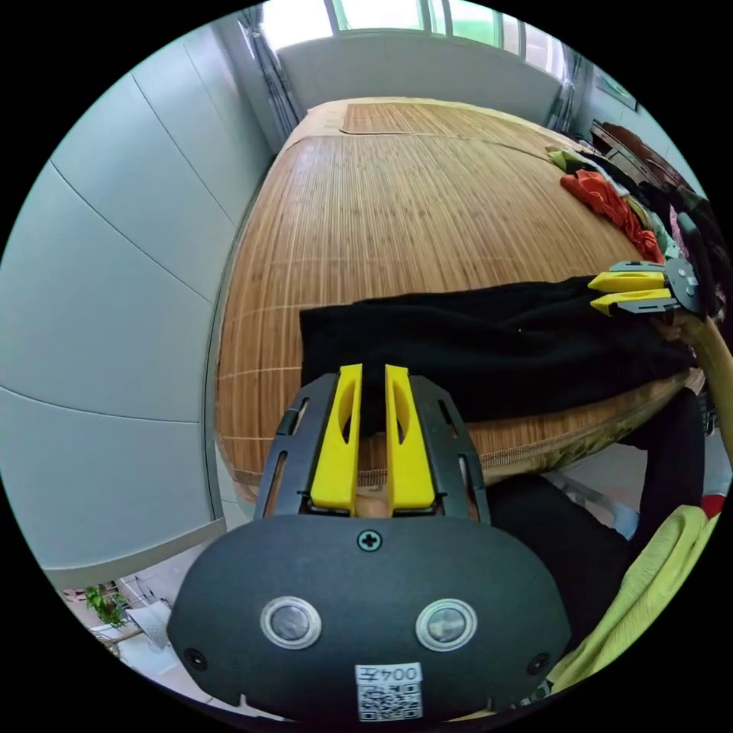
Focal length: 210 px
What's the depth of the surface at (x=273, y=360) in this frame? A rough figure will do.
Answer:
about 22 centimetres
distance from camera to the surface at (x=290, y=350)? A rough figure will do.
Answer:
about 22 centimetres
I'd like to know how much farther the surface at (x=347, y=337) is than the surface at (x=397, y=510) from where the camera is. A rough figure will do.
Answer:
about 16 centimetres
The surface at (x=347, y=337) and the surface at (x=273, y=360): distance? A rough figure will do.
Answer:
about 8 centimetres
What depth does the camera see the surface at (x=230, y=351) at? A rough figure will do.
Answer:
about 23 centimetres
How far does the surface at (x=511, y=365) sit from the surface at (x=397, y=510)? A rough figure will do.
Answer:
about 20 centimetres
